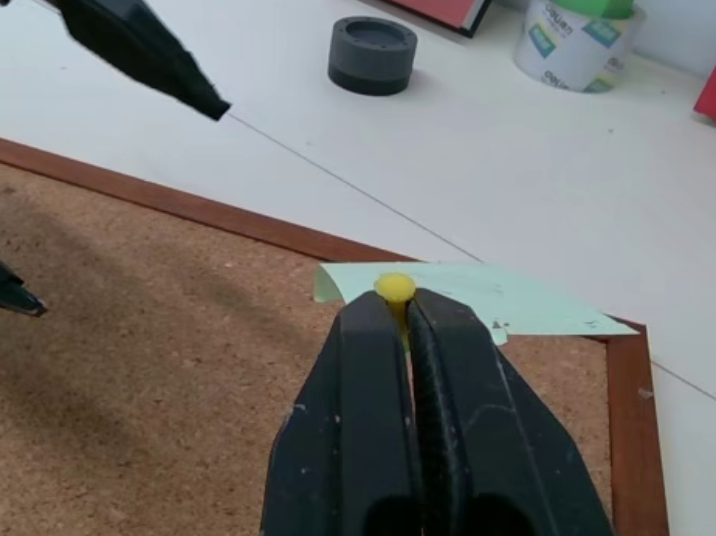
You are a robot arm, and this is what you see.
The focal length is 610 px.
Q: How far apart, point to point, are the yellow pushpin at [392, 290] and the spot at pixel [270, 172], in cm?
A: 26.8 cm
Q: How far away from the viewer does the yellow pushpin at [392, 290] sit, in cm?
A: 9.6 cm
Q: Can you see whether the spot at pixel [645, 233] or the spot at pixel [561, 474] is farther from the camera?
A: the spot at pixel [645, 233]
